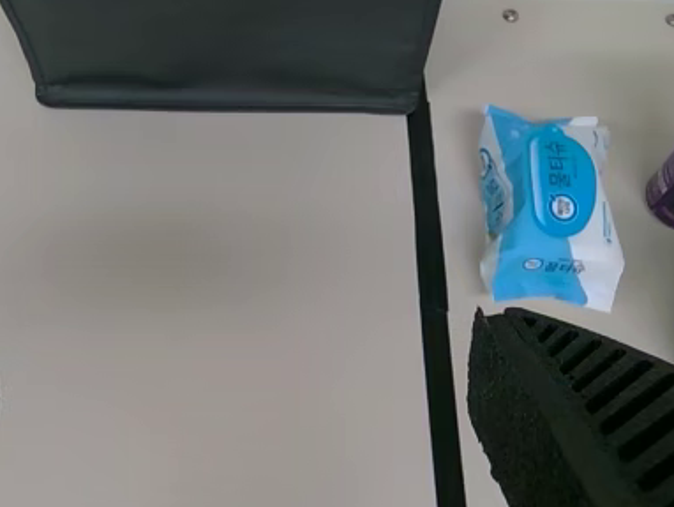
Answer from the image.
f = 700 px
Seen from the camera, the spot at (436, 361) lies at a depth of 46.2 centimeters.
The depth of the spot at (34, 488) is 40.1 centimeters.
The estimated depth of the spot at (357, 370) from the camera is 45.5 centimeters.
